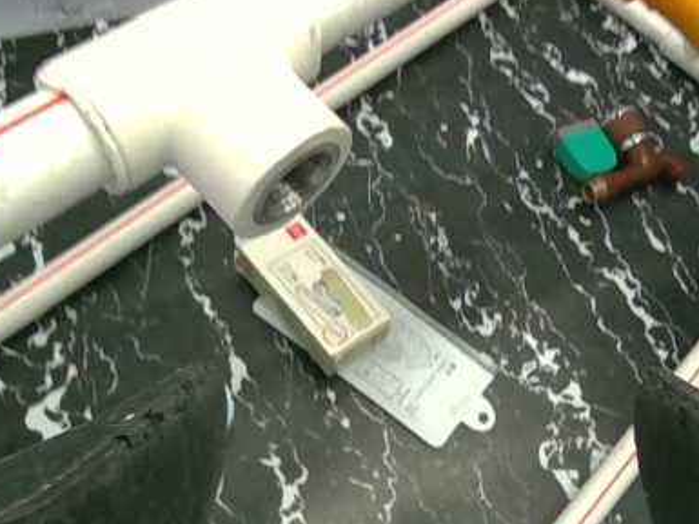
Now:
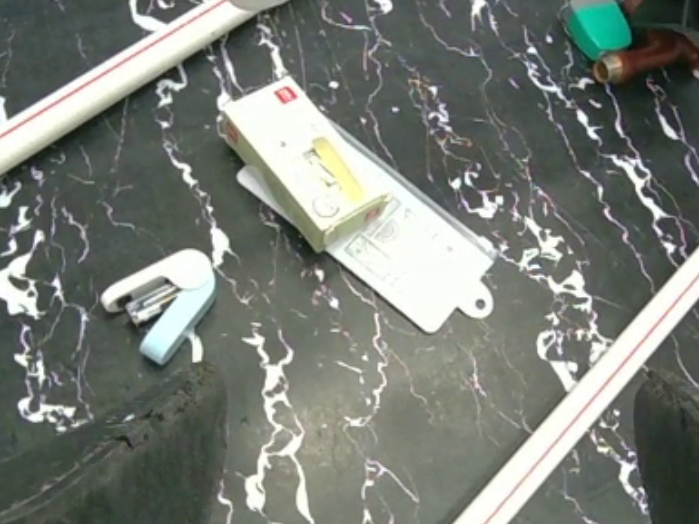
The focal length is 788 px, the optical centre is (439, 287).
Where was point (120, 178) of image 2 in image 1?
[146, 313]
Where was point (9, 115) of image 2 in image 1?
[47, 260]
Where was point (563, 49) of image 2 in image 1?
[553, 172]
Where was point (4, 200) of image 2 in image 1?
[41, 338]
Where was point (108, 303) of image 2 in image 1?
hidden
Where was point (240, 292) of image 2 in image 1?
[257, 416]
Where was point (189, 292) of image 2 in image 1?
hidden
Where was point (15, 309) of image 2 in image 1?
[50, 440]
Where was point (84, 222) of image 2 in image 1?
[113, 356]
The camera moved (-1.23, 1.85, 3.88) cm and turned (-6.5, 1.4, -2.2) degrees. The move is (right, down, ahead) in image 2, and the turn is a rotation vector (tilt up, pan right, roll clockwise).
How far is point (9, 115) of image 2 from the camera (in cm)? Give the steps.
Match in image 1: (47, 260)
Lens distortion: small
Without the rotation = (47, 260) rotated by (6.5, -1.4, 2.2) degrees = (21, 153)
Disparity in y = 153 - 115 = 38 px
Pixels from centre = 153 - 287 = -134 px
Depth = (focal length · move down - pixels from centre · move ahead) / disparity = (788 · 1.85 - (-134) · 3.88) / 38 = (1457.8 - (-519.92)) / 38 = 1977.72 / 38 = 52.0 cm
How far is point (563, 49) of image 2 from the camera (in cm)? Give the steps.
Match in image 1: (553, 172)
Lens distortion: small
Without the rotation = (553, 172) rotated by (6.5, -1.4, 2.2) degrees = (542, 84)
Disparity in y = 84 - 49 = 35 px
Pixels from centre = 84 - 287 = -203 px
Depth = (focal length · move down - pixels from centre · move ahead) / disparity = (788 · 1.85 - (-203) · 3.88) / 35 = (1457.8 - (-787.64)) / 35 = 2245.44 / 35 = 64.2 cm
